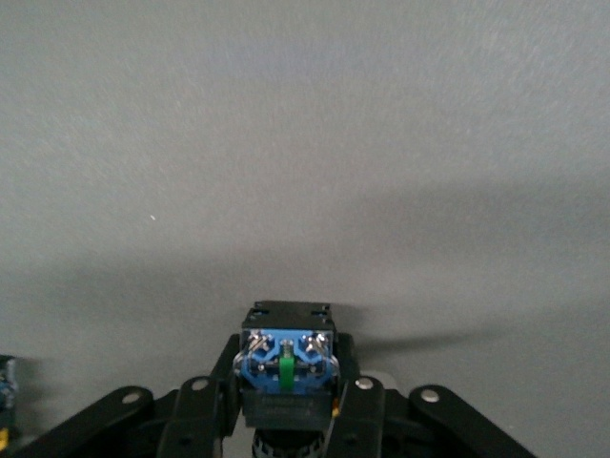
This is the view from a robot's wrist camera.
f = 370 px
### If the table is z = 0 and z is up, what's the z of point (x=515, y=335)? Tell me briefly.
Its height is 0.0 cm.

